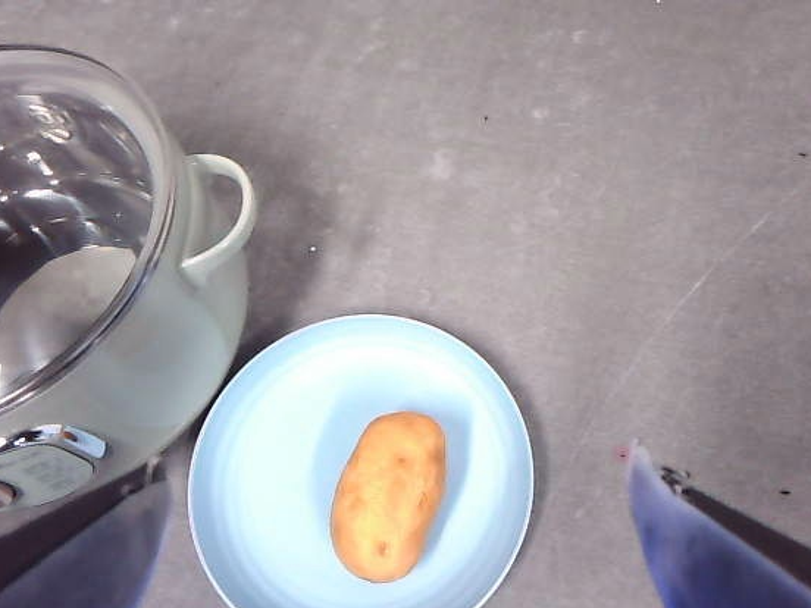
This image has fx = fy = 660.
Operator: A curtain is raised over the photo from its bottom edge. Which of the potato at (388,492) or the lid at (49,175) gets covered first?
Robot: the potato
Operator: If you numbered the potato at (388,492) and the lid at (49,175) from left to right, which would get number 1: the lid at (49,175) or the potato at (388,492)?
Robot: the lid
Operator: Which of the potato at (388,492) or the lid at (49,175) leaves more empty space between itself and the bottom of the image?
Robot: the lid
